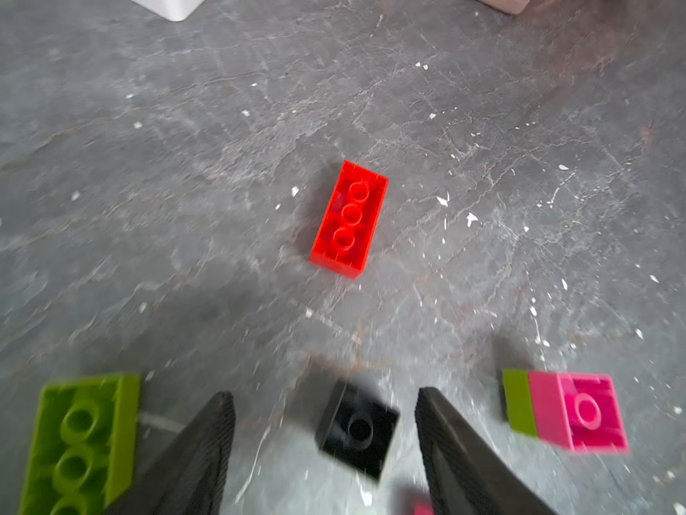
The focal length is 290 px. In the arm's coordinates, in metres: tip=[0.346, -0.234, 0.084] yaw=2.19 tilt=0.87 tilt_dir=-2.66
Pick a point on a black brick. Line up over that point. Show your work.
Black brick: at (358, 430)
Going straight down, the gripper lands at: (306, 394)
Offset right in the image ≈ 0.024 m
Offset up in the image ≈ -0.013 m
Image right, in the arm's axes = (cos(yaw), sin(yaw)) = (cos(2.19), sin(2.19)) = (-0.580, 0.814)
Image up, in the arm's axes = (-sin(yaw), cos(yaw)) = (-0.814, -0.580)
Move = offset right × image right + offset up × image up = 0.024 × (-0.580, 0.814) + (-0.013) × (-0.814, -0.580) = (-0.003, 0.027) m
New position = tip + move = (0.346, -0.234) + (-0.003, 0.027) = (0.343, -0.207) m
Distance to move = √((-0.003)² + 0.027²) = 0.027 m
Lined up already (within 0.02 m)? 0.027 ≥ 0.02, so no
